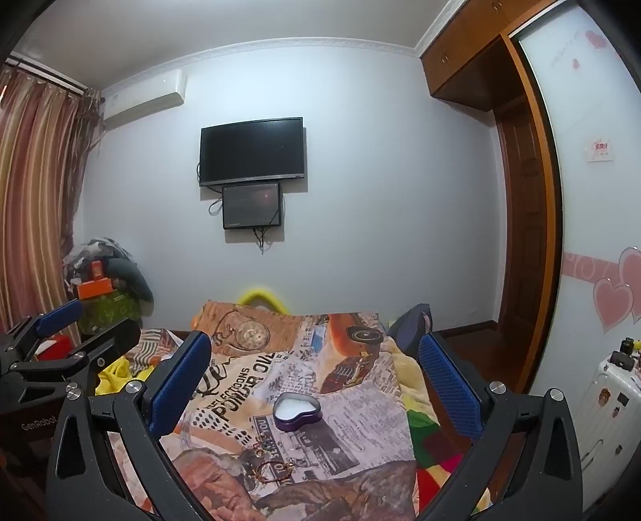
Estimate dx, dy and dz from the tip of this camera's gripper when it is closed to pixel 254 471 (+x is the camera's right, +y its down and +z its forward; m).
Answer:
(-0.094, 0.291, 0.155)

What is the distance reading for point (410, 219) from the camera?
1.68 metres

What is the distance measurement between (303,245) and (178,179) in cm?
105.8

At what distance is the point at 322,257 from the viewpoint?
168.8cm

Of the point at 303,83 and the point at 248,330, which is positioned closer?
the point at 248,330

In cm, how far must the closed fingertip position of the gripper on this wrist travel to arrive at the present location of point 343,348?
76.3

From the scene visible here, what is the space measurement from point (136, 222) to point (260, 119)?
1241 millimetres

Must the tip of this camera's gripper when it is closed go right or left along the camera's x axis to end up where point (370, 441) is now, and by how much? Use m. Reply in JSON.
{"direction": "right", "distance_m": 0.105}

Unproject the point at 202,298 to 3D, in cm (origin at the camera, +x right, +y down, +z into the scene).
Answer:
(-80.9, 24.5, 169.3)

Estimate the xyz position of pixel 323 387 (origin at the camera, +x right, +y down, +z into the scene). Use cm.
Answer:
(2.6, 30.4, 56.2)

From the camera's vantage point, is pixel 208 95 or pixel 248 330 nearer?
pixel 248 330

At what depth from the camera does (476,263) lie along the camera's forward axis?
1755 millimetres

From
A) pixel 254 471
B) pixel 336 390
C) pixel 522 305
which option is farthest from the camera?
pixel 522 305

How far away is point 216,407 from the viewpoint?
0.42 meters

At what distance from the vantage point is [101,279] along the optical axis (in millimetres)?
1204

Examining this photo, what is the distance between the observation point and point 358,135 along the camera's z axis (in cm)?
157.0

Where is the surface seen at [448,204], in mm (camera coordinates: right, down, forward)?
(1047, -470, 1670)

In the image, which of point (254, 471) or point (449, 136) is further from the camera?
point (449, 136)

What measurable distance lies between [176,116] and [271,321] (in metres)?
1.73

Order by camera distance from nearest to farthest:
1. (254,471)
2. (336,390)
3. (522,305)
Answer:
(254,471), (336,390), (522,305)

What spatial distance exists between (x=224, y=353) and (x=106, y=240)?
152.0 cm

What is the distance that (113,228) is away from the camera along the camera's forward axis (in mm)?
1558

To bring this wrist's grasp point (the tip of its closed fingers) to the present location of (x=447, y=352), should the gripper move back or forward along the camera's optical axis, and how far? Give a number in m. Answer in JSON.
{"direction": "back", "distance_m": 0.034}

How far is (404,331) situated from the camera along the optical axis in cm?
156.1

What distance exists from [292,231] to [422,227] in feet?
3.10

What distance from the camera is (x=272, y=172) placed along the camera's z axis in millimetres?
1519

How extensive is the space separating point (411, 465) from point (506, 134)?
236.3 cm
